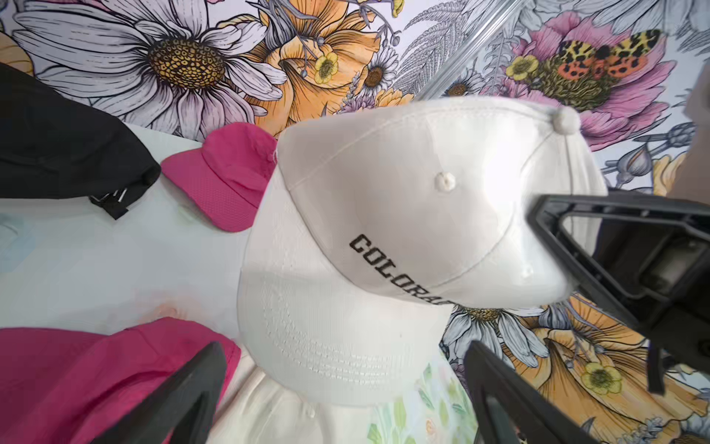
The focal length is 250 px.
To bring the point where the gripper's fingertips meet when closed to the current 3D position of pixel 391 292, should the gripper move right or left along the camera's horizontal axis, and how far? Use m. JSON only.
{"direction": "right", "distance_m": 0.029}

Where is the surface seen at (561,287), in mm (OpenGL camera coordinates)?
(125, -40, -145)

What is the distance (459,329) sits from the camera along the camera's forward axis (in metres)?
0.68

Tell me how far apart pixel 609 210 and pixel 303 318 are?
0.608 feet

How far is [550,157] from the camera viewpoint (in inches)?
5.31

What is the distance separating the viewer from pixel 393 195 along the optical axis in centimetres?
13.6

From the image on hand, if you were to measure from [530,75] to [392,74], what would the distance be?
13.20 inches

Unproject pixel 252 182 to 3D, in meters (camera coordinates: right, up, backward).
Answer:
(-0.172, 0.055, -0.453)

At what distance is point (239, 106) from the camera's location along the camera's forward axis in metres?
0.50

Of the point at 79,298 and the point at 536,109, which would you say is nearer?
the point at 536,109

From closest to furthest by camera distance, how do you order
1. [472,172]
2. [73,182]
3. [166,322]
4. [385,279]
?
[472,172] < [385,279] < [166,322] < [73,182]

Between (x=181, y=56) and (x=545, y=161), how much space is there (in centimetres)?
48.2

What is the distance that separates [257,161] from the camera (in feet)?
1.62

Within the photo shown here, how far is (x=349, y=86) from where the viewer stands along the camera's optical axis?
0.60m

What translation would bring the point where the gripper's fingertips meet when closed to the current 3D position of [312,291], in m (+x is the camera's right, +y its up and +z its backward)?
(-0.024, 0.002, -0.073)

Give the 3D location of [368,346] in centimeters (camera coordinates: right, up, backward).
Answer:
(1.4, -8.6, -17.5)

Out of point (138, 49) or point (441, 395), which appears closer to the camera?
point (138, 49)

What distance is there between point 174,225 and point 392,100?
24.46 inches

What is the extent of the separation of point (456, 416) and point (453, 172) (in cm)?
59.1

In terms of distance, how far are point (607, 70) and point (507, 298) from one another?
689mm

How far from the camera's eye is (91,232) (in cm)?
28.6

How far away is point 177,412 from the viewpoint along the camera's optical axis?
0.211 feet

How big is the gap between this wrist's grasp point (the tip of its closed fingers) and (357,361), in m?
0.09

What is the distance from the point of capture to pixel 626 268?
0.451ft

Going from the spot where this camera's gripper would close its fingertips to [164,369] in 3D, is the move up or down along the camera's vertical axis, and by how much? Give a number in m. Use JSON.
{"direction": "down", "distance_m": 0.073}

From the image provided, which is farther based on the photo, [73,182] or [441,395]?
[441,395]

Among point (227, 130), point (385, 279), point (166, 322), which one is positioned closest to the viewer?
point (385, 279)
